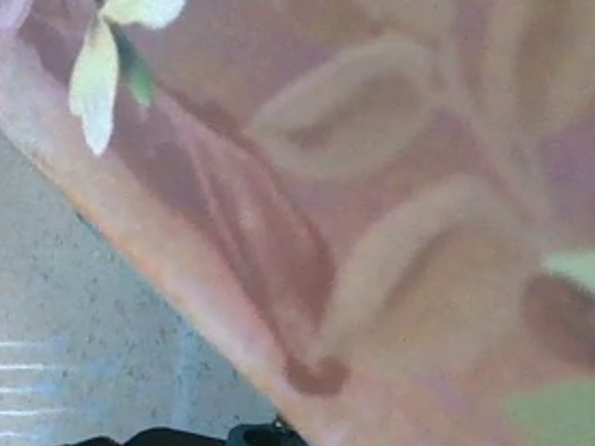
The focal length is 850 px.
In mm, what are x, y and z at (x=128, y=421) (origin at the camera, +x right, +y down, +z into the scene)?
(-61, 72, 303)

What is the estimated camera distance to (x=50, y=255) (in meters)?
0.405

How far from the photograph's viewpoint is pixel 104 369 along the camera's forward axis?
0.328 meters

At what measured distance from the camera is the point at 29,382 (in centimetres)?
42.1

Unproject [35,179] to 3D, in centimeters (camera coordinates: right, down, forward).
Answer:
(-13.8, -2.3, 44.2)

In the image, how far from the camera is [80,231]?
0.369 metres

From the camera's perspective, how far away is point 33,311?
0.424 metres

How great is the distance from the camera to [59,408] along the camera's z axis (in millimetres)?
375

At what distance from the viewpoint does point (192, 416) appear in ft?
0.849

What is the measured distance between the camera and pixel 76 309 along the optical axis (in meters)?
0.366

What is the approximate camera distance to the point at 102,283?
0.339 m
